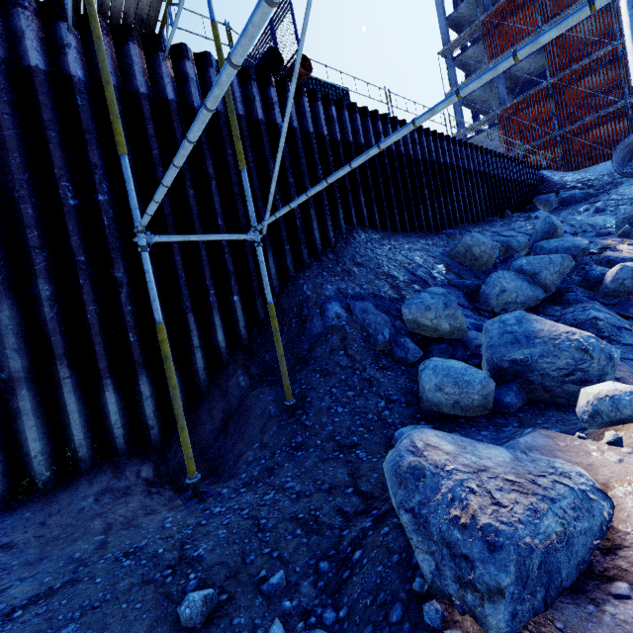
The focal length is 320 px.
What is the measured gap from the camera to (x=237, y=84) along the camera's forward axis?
23.3 feet

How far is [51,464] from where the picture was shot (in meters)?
4.70

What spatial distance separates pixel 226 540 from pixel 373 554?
4.79 feet

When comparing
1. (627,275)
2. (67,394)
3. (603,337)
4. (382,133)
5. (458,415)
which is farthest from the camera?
(382,133)

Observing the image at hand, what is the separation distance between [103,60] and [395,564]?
5.41 m

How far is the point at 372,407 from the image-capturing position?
4.45 metres

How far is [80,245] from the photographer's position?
5082 mm

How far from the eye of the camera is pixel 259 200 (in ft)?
23.5

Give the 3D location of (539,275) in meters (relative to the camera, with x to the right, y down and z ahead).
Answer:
(5.05, -0.93, 7.16)

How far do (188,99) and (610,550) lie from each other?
8.48 m

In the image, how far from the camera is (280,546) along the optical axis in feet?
8.39

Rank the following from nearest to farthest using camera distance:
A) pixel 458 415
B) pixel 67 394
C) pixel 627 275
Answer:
pixel 458 415, pixel 67 394, pixel 627 275

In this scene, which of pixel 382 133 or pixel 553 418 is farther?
pixel 382 133

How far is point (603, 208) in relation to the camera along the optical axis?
43.5 ft

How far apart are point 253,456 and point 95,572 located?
1.91 m

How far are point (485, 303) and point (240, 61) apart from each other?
695 centimetres

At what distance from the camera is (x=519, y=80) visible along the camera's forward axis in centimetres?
3038

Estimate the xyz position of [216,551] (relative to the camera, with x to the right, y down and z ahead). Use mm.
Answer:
(-849, 1987, 2678)

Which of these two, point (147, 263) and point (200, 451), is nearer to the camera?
point (147, 263)

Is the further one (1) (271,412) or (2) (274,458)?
(1) (271,412)

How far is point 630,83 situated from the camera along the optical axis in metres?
22.8

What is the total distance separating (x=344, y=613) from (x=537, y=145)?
1337 inches

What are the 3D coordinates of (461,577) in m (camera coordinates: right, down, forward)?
(0.68, 1.22, 1.48)
